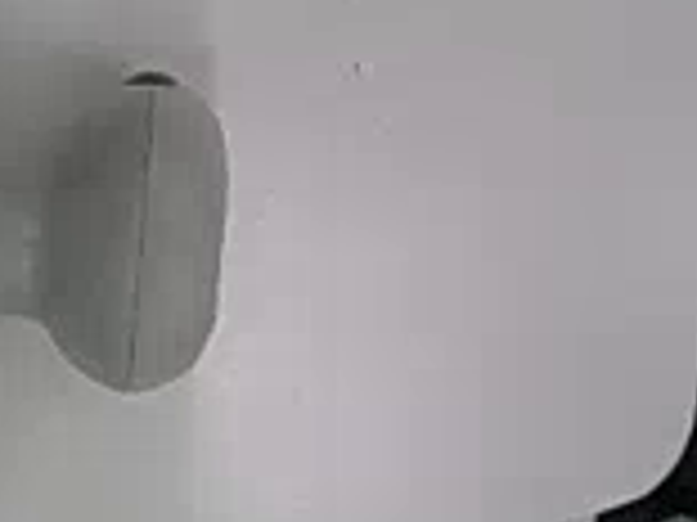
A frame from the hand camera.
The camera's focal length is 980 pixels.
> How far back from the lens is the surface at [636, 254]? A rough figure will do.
About 408 mm.
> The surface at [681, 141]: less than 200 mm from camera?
No.
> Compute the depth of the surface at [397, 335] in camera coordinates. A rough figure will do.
I'd estimate 331 mm.
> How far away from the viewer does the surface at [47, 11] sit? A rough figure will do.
It's about 235 mm away.
